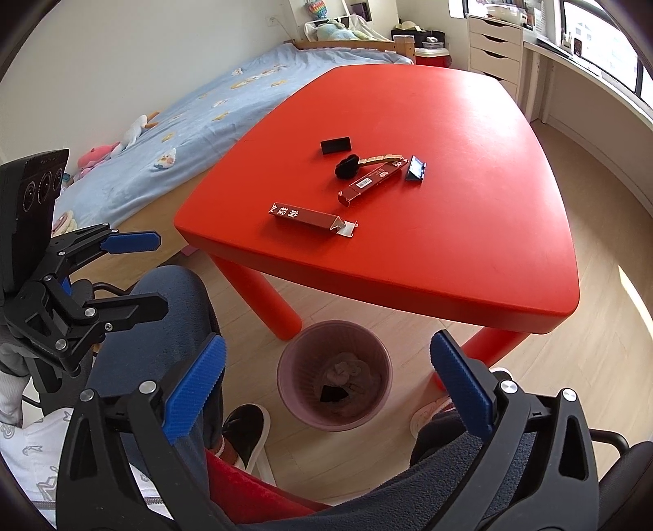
Query: What's the distance from my viewpoint to the surface at (x=245, y=324)?
Result: About 74.8 centimetres.
Query: Could you estimate how far the surface at (x=236, y=156) is from the camera?
Result: About 38.1 centimetres.
Query: Could you estimate how far the surface at (x=370, y=369) is from the camera?
Result: About 56.3 centimetres.
Query: Let me know the depth of the surface at (x=380, y=147).
Result: About 30.7 centimetres.
Query: Report the depth value at the surface at (x=312, y=392).
Result: About 54.8 centimetres.
Query: Tell me the distance between the camera and the surface at (x=241, y=177).
Result: About 33.6 centimetres.
